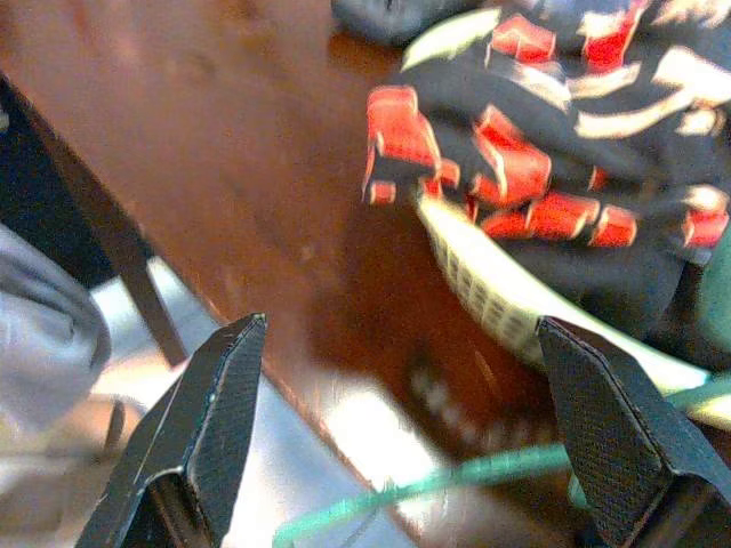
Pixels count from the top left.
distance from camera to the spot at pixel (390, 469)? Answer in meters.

around 0.195m

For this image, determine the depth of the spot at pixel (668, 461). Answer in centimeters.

around 6.6cm

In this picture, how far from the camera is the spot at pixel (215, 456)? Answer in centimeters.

around 7.5cm

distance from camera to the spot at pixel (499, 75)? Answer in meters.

around 0.187m

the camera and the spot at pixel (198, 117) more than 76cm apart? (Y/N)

N

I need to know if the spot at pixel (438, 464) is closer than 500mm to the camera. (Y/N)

Y

